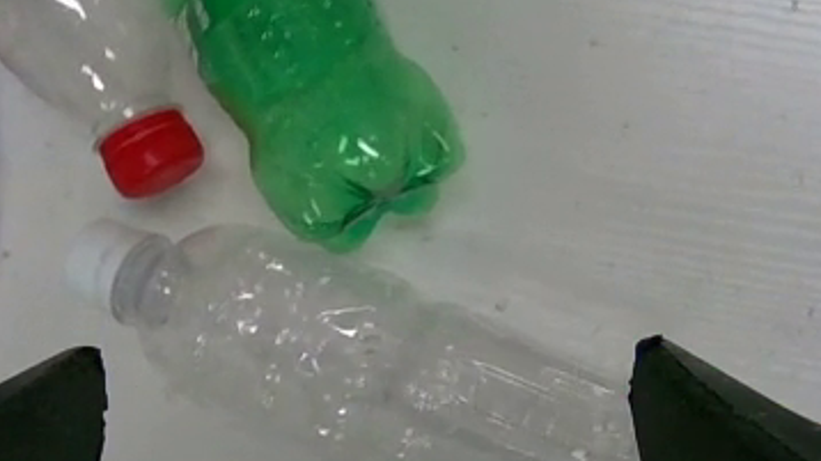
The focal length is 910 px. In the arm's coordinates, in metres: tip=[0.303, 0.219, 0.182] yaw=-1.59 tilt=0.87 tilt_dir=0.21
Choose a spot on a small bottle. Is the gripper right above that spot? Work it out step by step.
Small bottle: pixel (280, 331)
Going straight down, the gripper lands at: (512, 287)
Gap right in the picture ≈ -0.083 m
Gap up in the picture ≈ -0.017 m
Picture right, in the arm's axes = (cos(yaw), sin(yaw)) = (cos(-1.59), sin(-1.59)) = (-0.019, -1.000)
Picture up, in the arm's axes = (-sin(yaw), cos(yaw)) = (1.000, -0.019)
Move = gap right * picture right + gap up * picture up = -0.083 * (-0.019, -1.000) + (-0.017) * (1.000, -0.019) = (-0.015, 0.083) m
Goal = tip + move = (0.303, 0.219) + (-0.015, 0.083) = (0.288, 0.302) m
Distance to move = sqrt((-0.015)^2 + 0.083^2) = 0.084 m
Lined up (within 0.02 m)? 0.084 >= 0.02, so no
